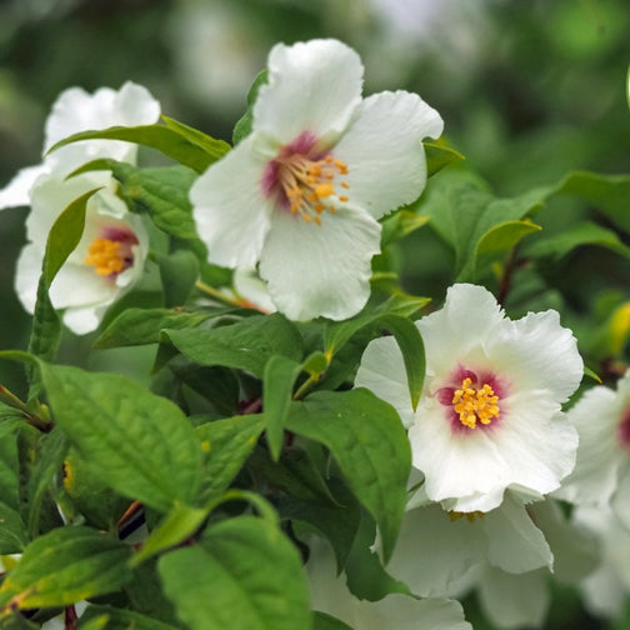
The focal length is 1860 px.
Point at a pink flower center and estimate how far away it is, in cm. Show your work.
Pixel: (305, 179)
Opposite edges: (279, 149), (335, 211)
Size in the image = sqrt((335 - 279)^2 + (211 - 149)^2) = 84 px
Real size ≈ 1.5 cm
Depth = focal length * real size / size in the image = 1860 * 1.5 / 84 = 33.2 cm
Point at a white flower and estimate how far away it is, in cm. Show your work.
Pixel: (315, 180)
Opposite edges: (273, 298), (358, 58)
Size in the image = sqrt((358 - 273)^2 + (298 - 58)^2) = 255 px
Real size ≈ 4.4 cm
Depth = focal length * real size / size in the image = 1860 * 4.4 / 255 = 32.1 cm
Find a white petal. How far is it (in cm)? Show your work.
Pixel: (234, 205)
Opposite edges: (226, 266), (243, 140)
Size in the image = sqrt((243 - 226)^2 + (266 - 140)^2) = 127 px
Real size ≈ 2.2 cm
Depth = focal length * real size / size in the image = 1860 * 2.2 / 127 = 32.2 cm
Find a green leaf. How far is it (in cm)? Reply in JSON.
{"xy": [246, 596], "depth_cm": 27.4}
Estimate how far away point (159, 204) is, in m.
0.333
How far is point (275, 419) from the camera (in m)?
0.289
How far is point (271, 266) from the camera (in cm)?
32.4
